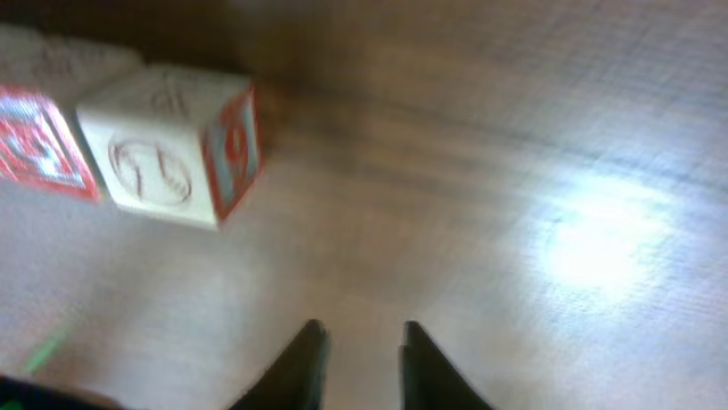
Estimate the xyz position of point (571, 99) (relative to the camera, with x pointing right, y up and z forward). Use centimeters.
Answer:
(5.0, 2.5, 8.7)

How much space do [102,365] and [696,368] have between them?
343mm

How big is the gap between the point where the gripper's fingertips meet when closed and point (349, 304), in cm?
6.2

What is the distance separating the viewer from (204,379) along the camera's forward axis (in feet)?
0.794

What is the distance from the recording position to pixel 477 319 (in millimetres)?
144

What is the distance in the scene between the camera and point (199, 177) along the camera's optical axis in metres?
0.088

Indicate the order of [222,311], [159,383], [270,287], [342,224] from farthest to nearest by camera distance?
[159,383] > [222,311] > [270,287] > [342,224]

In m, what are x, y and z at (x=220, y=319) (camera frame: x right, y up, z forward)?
(-0.072, -0.059, 0.187)

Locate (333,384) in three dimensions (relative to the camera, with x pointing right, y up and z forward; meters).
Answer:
(-0.015, -0.101, 0.205)

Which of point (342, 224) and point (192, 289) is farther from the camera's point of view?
point (192, 289)

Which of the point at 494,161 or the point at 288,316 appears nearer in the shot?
the point at 494,161

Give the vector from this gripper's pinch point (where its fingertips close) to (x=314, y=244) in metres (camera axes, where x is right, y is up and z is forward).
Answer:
(-0.017, 0.020, 0.043)

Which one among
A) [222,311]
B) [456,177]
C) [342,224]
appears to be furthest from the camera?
[222,311]

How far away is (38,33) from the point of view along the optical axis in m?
0.108

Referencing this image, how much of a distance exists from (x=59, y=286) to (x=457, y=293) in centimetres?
21.6

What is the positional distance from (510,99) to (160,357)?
251 mm

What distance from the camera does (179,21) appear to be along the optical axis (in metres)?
0.096

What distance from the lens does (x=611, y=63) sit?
0.266 feet

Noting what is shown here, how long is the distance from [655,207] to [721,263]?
0.096 ft

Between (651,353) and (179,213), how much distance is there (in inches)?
6.61

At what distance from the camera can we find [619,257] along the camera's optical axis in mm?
112

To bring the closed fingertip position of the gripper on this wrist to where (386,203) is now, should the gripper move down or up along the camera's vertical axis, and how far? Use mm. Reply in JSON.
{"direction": "up", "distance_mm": 35}

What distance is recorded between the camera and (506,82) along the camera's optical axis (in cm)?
8.8

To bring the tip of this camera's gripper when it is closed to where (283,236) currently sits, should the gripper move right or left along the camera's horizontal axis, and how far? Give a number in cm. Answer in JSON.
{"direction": "left", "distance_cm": 2.9}

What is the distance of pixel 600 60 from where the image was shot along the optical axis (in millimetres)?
81

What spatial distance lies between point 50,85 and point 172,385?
0.242 meters
